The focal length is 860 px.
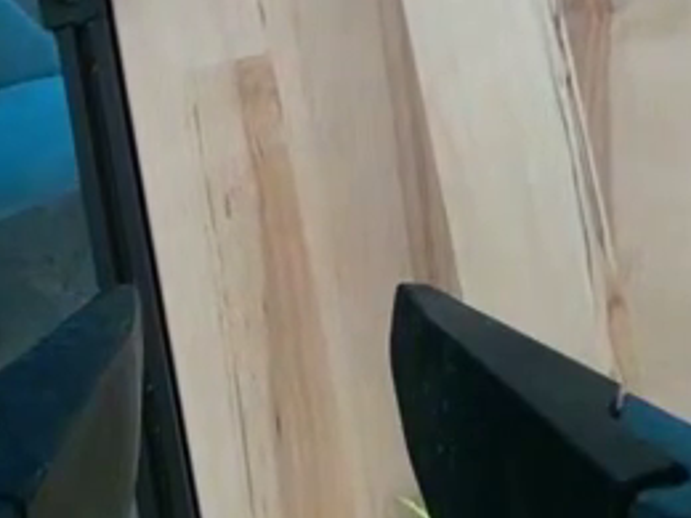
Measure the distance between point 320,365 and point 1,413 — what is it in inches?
8.37

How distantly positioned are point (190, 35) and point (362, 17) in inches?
2.25

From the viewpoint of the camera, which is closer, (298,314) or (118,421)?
(118,421)

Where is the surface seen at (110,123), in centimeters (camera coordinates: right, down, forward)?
(-8.0, -4.6, 28.5)

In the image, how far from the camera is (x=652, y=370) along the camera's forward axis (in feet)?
0.874

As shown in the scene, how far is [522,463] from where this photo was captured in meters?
0.078

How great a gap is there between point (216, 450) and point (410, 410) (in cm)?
19.5

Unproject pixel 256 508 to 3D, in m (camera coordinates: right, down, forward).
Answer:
(-0.030, 0.080, 0.286)

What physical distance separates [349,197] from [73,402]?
0.680 feet

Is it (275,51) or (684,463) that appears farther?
(275,51)

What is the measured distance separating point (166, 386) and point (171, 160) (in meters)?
0.075

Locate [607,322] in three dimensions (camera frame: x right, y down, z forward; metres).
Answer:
(0.073, 0.017, 0.267)

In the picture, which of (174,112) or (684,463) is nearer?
(684,463)

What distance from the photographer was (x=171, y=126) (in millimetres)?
281

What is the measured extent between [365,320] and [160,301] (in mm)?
68

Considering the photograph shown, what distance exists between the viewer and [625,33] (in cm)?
26.0

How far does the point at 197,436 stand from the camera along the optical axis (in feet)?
0.942

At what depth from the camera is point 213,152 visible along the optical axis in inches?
11.02

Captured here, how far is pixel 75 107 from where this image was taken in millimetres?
287

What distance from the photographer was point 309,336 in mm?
280

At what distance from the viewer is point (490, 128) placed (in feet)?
0.877
